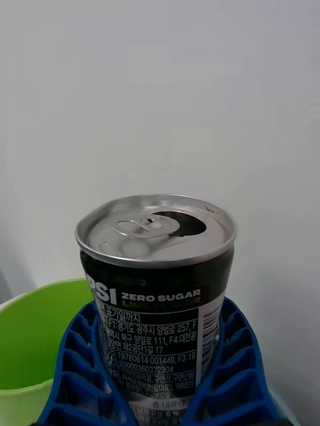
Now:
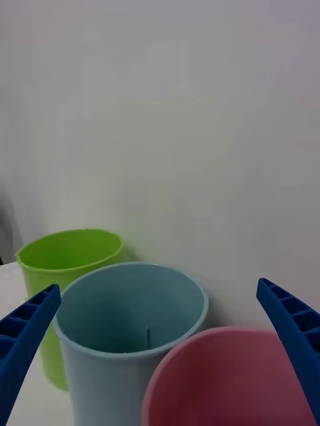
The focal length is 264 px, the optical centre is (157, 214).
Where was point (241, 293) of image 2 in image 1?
out of view
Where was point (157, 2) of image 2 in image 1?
out of view
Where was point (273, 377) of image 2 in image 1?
out of view
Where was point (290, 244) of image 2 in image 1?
out of view
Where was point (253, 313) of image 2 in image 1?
out of view
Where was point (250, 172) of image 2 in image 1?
out of view
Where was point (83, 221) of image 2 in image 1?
[63, 258]
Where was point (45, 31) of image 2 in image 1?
out of view
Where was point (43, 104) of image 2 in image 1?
out of view
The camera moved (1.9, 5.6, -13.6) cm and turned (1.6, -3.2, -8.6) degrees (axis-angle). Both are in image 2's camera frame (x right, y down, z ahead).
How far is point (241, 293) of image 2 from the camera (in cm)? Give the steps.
In image 1: out of view, so can't triangulate
Depth by eye ≈ 30.2 cm
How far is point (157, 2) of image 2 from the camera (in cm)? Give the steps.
In image 1: out of view, so can't triangulate
Depth by eye ≈ 31.7 cm
